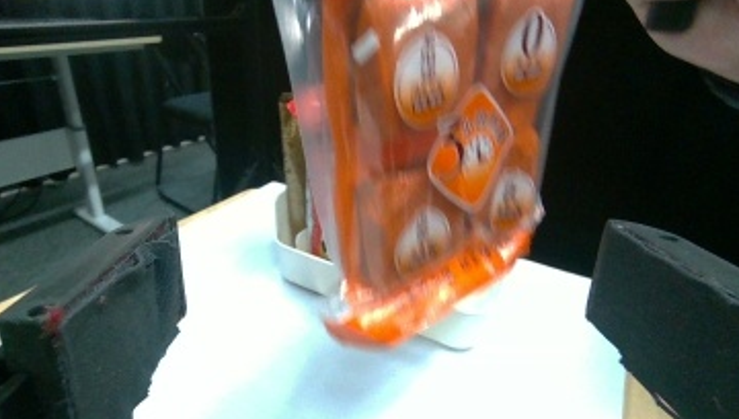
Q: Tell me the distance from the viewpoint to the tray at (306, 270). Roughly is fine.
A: 44cm
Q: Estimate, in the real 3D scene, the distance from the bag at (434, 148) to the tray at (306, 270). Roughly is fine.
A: 26cm
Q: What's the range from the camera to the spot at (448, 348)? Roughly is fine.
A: 40cm
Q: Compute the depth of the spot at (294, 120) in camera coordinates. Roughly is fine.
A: 42cm
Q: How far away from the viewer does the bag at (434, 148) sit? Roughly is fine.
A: 21cm
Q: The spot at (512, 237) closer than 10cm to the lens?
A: no
